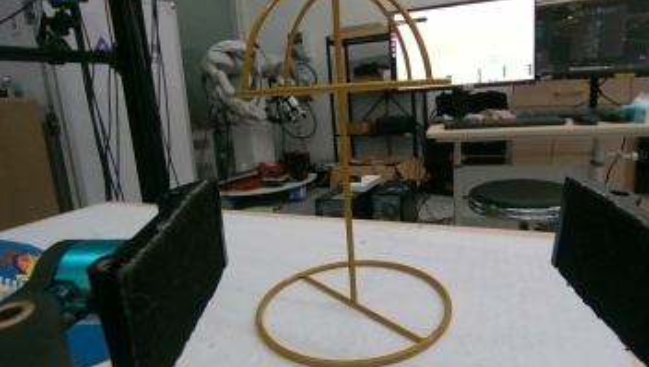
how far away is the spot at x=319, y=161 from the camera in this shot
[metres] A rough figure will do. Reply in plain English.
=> It's roughly 3.6 m from the lens.
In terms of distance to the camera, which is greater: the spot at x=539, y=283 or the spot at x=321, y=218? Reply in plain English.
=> The spot at x=321, y=218, it's more distant.
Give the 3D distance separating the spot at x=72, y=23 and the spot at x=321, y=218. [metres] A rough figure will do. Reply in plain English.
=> It's about 1.1 m.
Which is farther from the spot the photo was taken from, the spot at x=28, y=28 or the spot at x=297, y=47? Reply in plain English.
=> That would be the spot at x=297, y=47.
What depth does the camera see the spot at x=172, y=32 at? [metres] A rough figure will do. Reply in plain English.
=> 2.3 m or so.
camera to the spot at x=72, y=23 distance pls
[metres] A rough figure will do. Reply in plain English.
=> Roughly 1.2 m.
